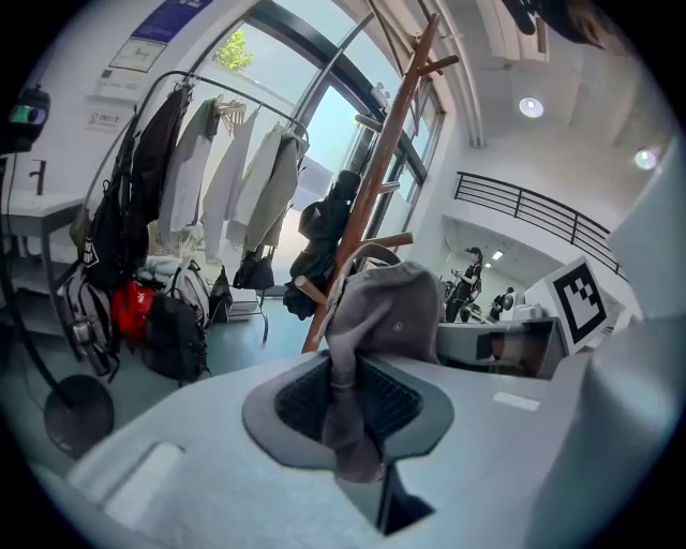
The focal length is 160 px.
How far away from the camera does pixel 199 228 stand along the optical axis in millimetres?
1187

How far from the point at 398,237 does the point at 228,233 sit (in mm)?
908

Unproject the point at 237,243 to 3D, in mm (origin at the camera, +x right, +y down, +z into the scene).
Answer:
(-558, -159, 766)

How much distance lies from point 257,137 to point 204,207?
24.03 inches

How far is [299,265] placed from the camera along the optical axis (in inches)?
10.82

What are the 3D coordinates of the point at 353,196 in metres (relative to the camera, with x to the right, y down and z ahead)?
(0.017, -0.123, 0.244)

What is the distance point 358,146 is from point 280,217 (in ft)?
4.448

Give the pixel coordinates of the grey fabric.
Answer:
[383, 311]

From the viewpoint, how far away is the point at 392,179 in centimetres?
204.4

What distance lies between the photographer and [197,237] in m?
1.203

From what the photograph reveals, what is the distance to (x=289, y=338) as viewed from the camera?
122.4 cm

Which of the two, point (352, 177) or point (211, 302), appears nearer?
point (352, 177)

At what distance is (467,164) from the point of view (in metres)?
2.838

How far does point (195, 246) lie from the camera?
121.1 centimetres

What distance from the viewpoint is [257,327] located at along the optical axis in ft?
3.844

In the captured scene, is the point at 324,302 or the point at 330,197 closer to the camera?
the point at 330,197

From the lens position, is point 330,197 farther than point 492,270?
No

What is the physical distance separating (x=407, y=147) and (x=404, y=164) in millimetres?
254
